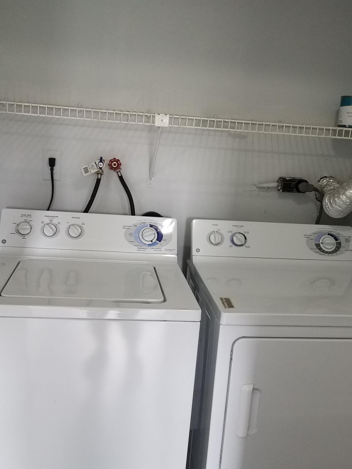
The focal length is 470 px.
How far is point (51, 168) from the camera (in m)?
1.859
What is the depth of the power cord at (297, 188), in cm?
203.8
